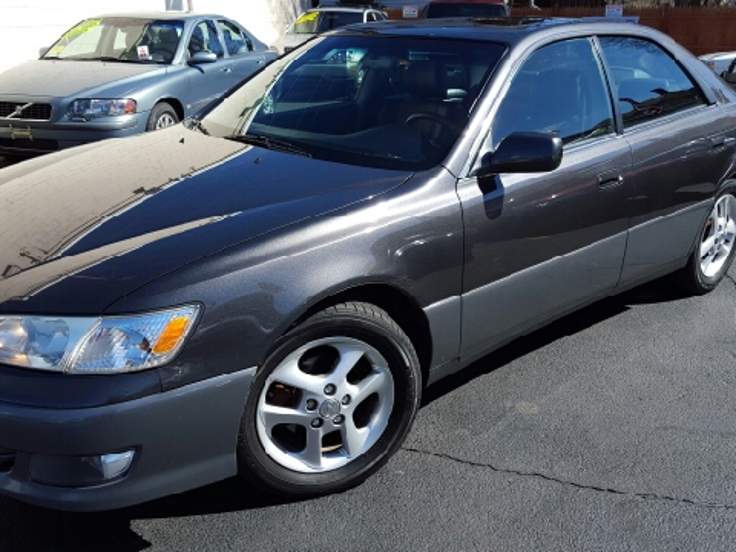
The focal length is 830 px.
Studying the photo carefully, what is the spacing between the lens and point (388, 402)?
9.92 feet

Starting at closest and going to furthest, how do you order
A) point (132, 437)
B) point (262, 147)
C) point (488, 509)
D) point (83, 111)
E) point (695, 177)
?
point (132, 437), point (488, 509), point (262, 147), point (695, 177), point (83, 111)

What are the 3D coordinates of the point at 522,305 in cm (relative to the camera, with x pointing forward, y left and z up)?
(350, -65, -13)

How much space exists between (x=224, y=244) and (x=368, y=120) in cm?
121

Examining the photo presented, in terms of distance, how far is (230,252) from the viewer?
2.52 meters

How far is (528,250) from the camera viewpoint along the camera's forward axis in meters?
3.41

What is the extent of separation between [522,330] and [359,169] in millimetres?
1053

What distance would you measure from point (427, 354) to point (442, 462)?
16.4 inches

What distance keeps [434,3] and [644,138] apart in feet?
43.0

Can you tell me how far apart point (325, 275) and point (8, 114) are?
6142 millimetres

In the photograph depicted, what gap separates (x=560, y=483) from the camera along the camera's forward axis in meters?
3.06

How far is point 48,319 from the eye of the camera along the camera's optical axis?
233cm

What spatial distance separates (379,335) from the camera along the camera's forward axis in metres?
2.86

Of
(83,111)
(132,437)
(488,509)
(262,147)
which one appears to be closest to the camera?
(132,437)

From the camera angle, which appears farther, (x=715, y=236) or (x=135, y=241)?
(x=715, y=236)

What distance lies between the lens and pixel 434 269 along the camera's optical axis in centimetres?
303

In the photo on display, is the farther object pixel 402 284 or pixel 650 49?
pixel 650 49

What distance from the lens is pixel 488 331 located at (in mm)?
3388

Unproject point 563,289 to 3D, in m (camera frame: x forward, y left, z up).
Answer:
(3.70, -0.86, -0.06)

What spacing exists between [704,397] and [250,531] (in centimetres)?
218

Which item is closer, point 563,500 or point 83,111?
point 563,500

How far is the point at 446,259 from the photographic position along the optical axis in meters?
3.07

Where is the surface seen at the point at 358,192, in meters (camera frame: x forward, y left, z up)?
(2.94, 0.04, 0.30)
